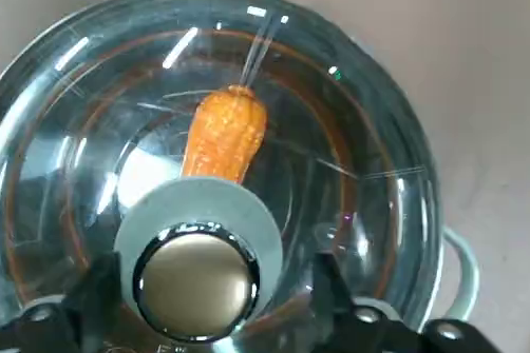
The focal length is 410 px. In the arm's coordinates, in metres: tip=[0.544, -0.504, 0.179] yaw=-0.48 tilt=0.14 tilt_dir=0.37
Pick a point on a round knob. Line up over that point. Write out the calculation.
Round knob: at (194, 282)
Going straight down, the gripper lands at: (218, 268)
Gap right in the image ~ -0.009 m
Gap up in the image ~ 0.001 m
Image right, in the arm's axes = (cos(yaw), sin(yaw)) = (cos(-0.48), sin(-0.48)) = (0.887, -0.462)
Image up, in the arm's axes = (-sin(yaw), cos(yaw)) = (0.462, 0.887)
Move = gap right * image right + gap up * image up = -0.009 * (0.887, -0.462) + 0.001 * (0.462, 0.887) = (-0.008, 0.005) m
Target = tip + move = (0.544, -0.504) + (-0.008, 0.005) = (0.536, -0.499) m
Distance to move = sqrt((-0.008)**2 + 0.005**2) = 0.009 m
Lined up to begin with (within 0.02 m)? 0.009 < 0.02, so yes
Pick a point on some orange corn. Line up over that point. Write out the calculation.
Orange corn: at (223, 135)
Going straight down, the gripper lands at: (218, 268)
Gap right in the image ~ 0.004 m
Gap up in the image ~ 0.048 m
Image right, in the arm's axes = (cos(yaw), sin(yaw)) = (cos(-0.48), sin(-0.48)) = (0.887, -0.462)
Image up, in the arm's axes = (-sin(yaw), cos(yaw)) = (0.462, 0.887)
Move = gap right * image right + gap up * image up = 0.004 * (0.887, -0.462) + 0.048 * (0.462, 0.887) = (0.026, 0.041) m
Target = tip + move = (0.544, -0.504) + (0.026, 0.041) = (0.570, -0.463) m
Distance to move = sqrt(0.026**2 + 0.041**2) = 0.049 m
Lined up to begin with (within 0.02 m)? 0.049 >= 0.02, so no
